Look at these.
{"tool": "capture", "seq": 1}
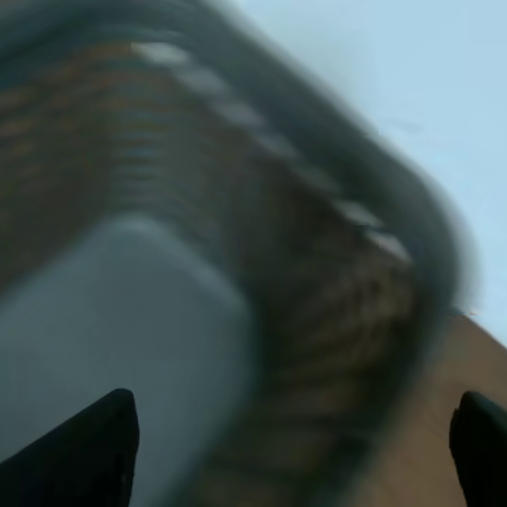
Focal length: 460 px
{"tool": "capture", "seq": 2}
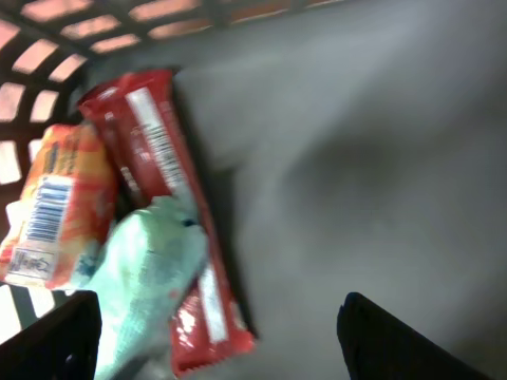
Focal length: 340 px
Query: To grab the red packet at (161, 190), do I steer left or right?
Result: Left.
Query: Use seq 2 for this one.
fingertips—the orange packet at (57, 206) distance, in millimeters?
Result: Around 95 mm.
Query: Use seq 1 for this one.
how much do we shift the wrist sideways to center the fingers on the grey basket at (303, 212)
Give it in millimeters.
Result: 8 mm to the right.
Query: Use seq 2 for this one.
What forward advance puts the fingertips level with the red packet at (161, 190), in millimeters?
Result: Around 89 mm.
